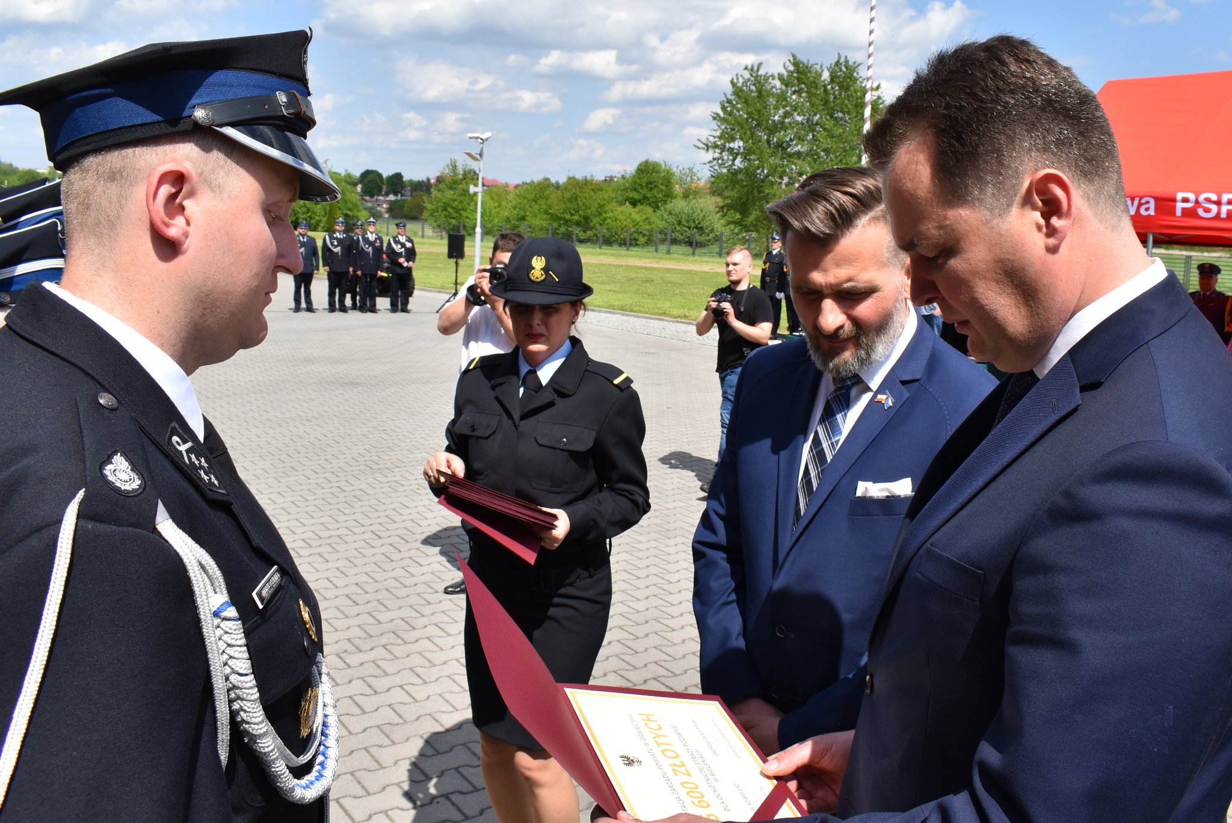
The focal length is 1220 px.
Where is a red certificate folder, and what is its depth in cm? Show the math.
Pixel: (498, 515)
Opposite edges: (445, 487), (540, 540)
Size in the image = √((540 - 445)² + (540 - 487)²) = 109 px
Real size ≈ 28.2 cm
Depth = focal length · real size / size in the image = 1220 · 28.2 / 109 = 315.6 cm
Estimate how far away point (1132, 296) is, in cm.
202.7
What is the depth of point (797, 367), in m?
2.969
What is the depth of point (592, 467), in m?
3.505
